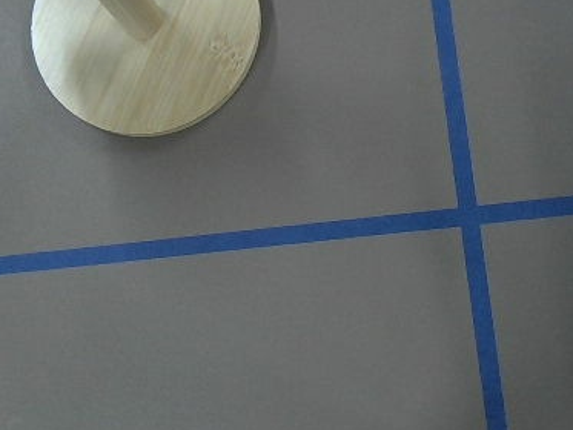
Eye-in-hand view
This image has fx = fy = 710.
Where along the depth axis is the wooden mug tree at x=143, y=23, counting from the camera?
about 362mm
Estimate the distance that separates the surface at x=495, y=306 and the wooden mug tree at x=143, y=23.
about 231mm
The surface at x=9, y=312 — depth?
about 387mm
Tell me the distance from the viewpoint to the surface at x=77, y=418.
about 379mm
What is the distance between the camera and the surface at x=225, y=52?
about 377mm
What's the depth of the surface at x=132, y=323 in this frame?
about 381mm
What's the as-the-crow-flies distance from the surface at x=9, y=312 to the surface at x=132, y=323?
about 68mm
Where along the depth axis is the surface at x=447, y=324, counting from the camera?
about 367mm
